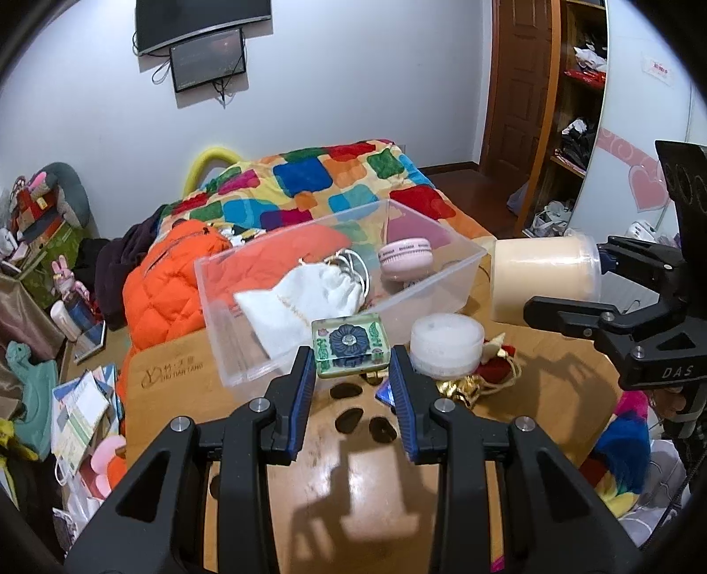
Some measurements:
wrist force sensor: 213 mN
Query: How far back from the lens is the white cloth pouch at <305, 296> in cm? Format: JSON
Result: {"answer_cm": 22.8}
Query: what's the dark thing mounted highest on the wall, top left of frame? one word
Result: Television
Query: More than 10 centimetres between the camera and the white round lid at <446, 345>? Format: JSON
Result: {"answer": true}
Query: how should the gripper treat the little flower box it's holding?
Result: Keep the grip light and even on its sides so the clear casing doesn't crack or slip out.
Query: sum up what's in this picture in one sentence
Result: Black gripper jaws hold a small clear box with a dark flower over a wooden table with a plastic bin on it, while another gripper at right holds a cream-coloured jar, in a cluttered bedroom.
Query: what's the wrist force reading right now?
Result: 213 mN
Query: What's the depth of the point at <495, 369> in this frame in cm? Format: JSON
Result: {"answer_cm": 20.8}
